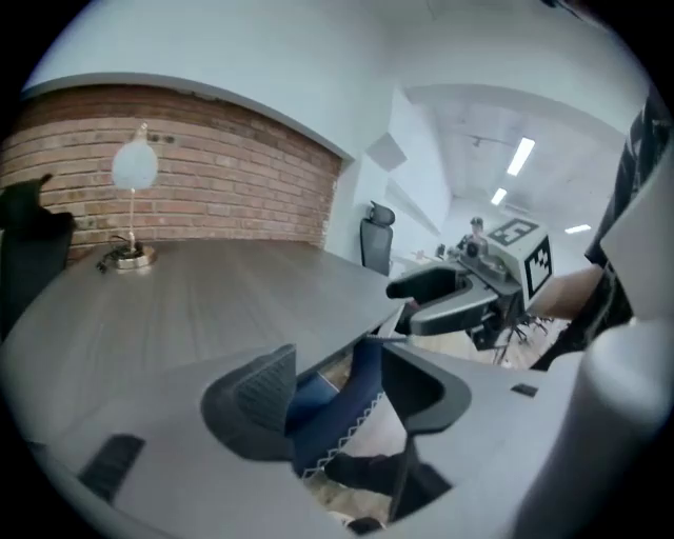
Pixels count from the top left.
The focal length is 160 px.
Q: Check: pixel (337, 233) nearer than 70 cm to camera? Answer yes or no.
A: no
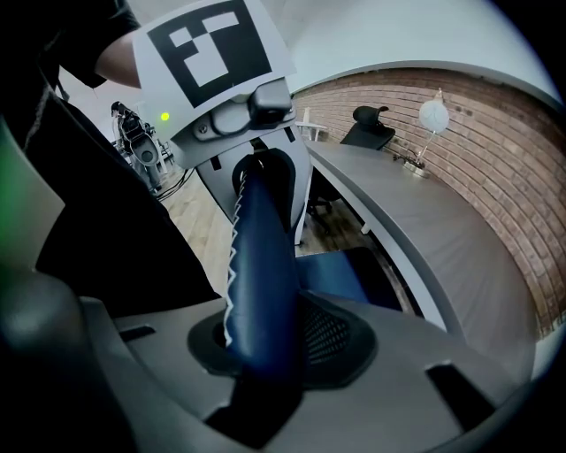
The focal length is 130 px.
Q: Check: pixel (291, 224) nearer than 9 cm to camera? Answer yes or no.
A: no
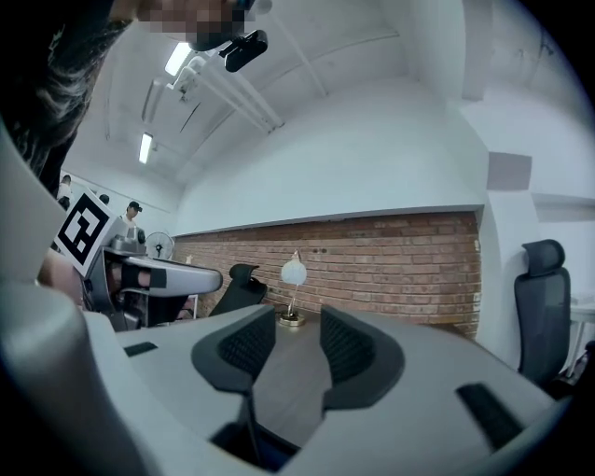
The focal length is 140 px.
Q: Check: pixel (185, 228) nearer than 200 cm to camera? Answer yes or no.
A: no
